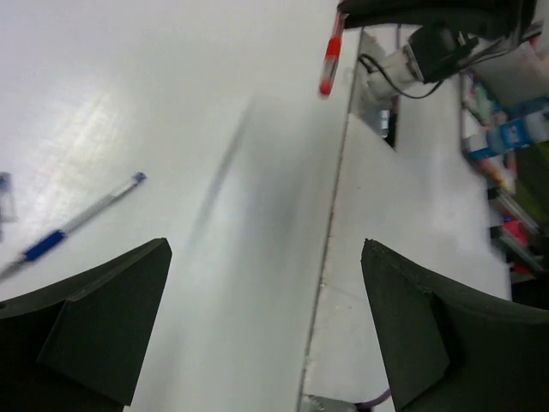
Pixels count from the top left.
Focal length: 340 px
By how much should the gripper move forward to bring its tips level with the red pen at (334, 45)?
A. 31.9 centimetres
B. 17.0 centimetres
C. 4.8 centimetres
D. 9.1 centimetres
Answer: B
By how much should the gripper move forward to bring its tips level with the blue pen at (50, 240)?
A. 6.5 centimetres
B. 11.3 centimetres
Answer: A
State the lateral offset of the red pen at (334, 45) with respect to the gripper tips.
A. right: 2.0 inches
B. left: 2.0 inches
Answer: A
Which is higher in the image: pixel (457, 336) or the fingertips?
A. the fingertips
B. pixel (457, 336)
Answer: A
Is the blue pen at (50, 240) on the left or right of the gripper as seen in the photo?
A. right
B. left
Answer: B
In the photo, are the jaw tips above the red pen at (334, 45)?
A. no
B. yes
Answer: A
